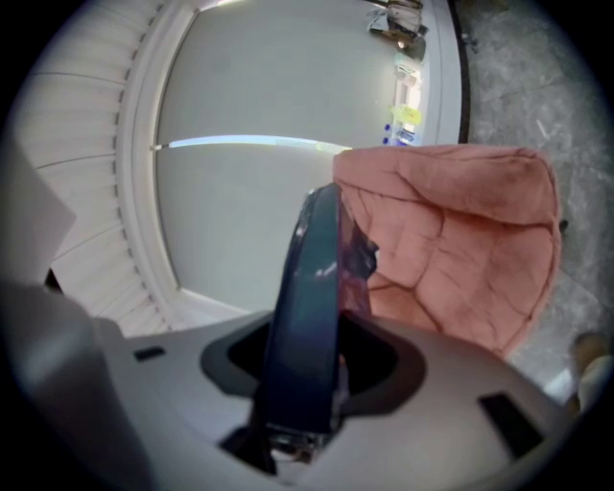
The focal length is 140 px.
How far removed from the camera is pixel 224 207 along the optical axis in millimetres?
1030

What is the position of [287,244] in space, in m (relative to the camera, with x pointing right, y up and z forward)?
(-0.185, -0.025, 1.126)

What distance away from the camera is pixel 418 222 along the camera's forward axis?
0.461m

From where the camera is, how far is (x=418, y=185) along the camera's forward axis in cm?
36.5

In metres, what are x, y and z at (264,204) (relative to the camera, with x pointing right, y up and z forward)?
(-0.339, 0.264, 1.008)

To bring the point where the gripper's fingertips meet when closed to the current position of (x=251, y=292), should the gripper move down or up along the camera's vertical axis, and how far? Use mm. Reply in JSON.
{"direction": "down", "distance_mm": 485}

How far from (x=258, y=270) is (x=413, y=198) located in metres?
1.247

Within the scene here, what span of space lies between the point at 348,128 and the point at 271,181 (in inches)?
24.34

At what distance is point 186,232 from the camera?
1147 millimetres

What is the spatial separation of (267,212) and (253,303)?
1033mm

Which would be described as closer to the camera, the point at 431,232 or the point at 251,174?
the point at 431,232

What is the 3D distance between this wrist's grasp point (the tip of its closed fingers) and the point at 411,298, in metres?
0.542

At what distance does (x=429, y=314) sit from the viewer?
0.365 metres

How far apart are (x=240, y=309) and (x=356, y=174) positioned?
1.766 m

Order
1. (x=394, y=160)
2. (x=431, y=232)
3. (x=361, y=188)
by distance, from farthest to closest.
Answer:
1. (x=361, y=188)
2. (x=431, y=232)
3. (x=394, y=160)

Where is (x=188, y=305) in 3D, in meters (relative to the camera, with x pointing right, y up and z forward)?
(-1.509, -0.799, 1.376)

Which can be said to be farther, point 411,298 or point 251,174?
point 251,174

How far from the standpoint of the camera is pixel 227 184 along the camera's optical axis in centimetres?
95.6

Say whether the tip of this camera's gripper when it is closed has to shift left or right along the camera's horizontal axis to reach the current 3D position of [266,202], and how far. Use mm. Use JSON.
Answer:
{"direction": "left", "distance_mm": 316}

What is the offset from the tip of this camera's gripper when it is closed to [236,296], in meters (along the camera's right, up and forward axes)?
(-0.811, -0.564, 1.320)

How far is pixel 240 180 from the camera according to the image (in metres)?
0.942

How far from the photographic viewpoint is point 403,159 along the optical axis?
362mm

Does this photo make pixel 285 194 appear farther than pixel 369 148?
Yes

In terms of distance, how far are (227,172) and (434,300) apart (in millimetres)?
1354

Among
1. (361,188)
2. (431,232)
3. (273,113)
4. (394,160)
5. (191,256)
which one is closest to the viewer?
(394,160)

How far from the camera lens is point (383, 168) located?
439 millimetres

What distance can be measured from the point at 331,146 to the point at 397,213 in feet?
2.026
